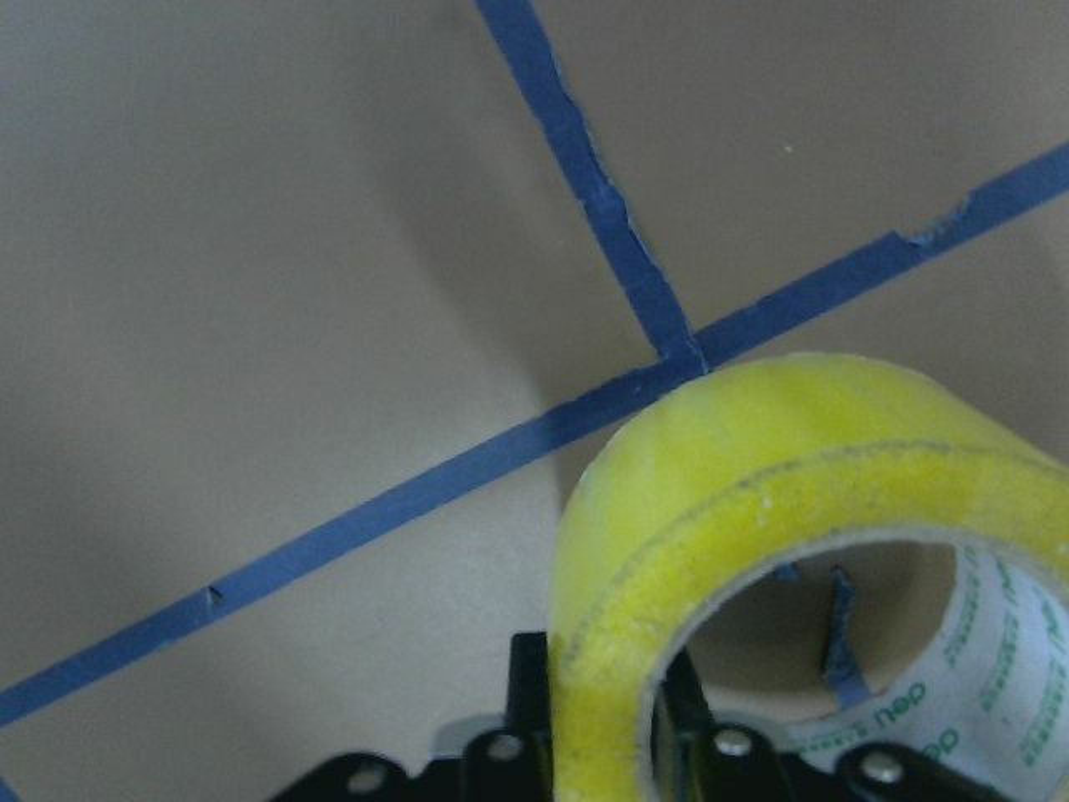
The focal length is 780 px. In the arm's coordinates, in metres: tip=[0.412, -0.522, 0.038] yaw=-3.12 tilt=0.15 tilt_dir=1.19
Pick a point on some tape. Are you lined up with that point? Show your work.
Tape: at (774, 463)
Going straight down, the gripper lands at: (595, 680)
Offset right in the picture ≈ 0.028 m
Offset up in the picture ≈ 0.055 m
Picture right, in the arm's axes = (cos(yaw), sin(yaw)) = (cos(-3.12), sin(-3.12)) = (-1.000, -0.022)
Picture up, in the arm's axes = (-sin(yaw), cos(yaw)) = (0.022, -1.000)
Move = offset right · picture right + offset up · picture up = 0.028 · (-1.000, -0.022) + 0.055 · (0.022, -1.000) = (-0.027, -0.056) m
New position = tip + move = (0.412, -0.522) + (-0.027, -0.056) = (0.385, -0.578) m
Length of the move = √((-0.027)² + (-0.056)²) = 0.062 m
Lined up (within 0.02 m)? 0.062 ≥ 0.02, so no
